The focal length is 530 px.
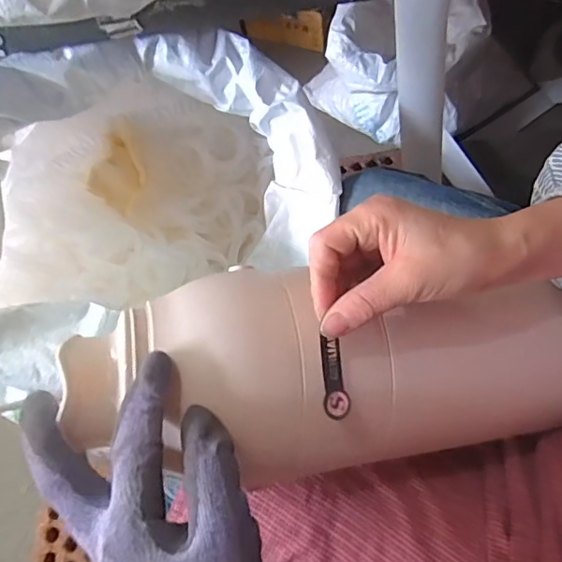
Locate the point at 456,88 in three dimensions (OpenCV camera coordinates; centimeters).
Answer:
(35.9, -39.7, 100.4)

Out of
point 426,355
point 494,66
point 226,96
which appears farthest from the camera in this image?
point 494,66

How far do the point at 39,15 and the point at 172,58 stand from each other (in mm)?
165

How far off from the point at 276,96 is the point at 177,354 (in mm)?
325

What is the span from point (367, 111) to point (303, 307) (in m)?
0.916

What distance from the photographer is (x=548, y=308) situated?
1.115 feet

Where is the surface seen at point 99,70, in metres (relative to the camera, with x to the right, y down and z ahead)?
(-0.170, -0.204, 0.519)

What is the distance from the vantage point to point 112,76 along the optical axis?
53.1 cm

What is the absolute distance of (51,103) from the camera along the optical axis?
52.9 cm

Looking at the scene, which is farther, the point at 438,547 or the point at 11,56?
the point at 11,56

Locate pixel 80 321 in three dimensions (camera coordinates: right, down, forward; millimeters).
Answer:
(-151, 28, 445)

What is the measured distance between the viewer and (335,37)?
1.019 meters

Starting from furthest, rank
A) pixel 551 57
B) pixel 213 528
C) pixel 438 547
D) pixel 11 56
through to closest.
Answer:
pixel 551 57, pixel 11 56, pixel 438 547, pixel 213 528

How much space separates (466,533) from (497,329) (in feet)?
0.461

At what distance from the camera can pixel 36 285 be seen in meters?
0.580

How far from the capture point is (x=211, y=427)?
273mm

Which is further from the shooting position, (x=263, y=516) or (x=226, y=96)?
(x=226, y=96)

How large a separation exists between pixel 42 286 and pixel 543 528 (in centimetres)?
49.4

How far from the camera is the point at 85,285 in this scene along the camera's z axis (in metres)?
0.562

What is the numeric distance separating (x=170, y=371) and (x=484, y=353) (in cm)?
19.2

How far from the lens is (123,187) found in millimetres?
630

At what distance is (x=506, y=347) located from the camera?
1.115 ft

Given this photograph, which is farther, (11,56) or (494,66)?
(494,66)
